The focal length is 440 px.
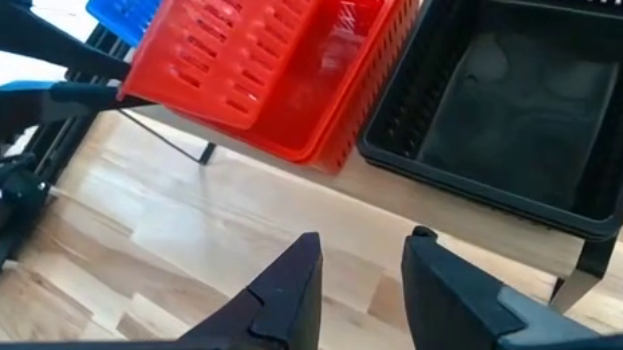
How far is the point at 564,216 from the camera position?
0.166 meters

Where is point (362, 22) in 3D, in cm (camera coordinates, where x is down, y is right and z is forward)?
(-11.6, 3.9, 32.8)

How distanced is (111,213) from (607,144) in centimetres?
52.0

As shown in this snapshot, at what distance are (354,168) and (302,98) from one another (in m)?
0.077

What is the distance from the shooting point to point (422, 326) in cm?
8.7

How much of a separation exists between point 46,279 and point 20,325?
5.8cm

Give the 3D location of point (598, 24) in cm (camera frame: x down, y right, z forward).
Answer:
(-8.5, 16.3, 23.9)

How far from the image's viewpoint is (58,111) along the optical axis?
0.240 metres

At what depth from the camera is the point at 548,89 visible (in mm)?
239

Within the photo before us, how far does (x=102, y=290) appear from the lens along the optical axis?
0.502 m

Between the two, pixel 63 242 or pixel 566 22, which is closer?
pixel 566 22

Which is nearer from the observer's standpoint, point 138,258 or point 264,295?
point 264,295

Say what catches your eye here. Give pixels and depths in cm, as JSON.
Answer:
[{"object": "black leg", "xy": [595, 256], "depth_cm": 18.1}, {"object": "black basket", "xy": [544, 81], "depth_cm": 24.2}]

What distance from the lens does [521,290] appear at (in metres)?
0.345

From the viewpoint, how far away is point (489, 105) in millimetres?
248

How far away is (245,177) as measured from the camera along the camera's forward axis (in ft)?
1.604

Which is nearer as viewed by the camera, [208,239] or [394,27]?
[394,27]

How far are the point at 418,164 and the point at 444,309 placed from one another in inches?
4.94
